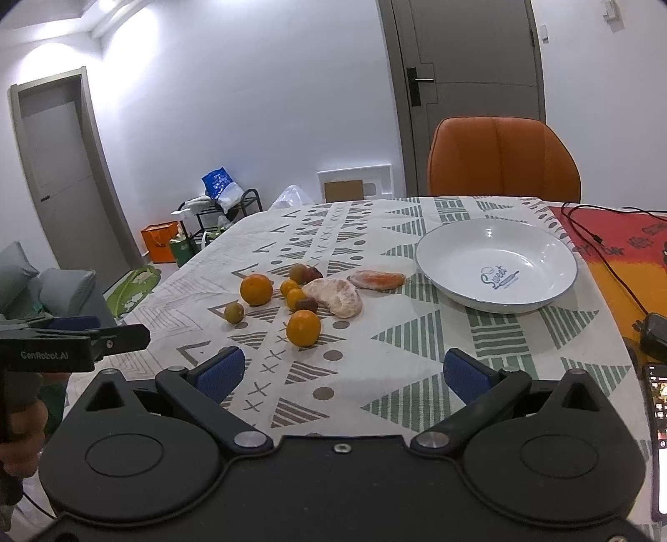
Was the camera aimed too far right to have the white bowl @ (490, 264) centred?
no
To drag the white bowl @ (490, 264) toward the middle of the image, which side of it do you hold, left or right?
left
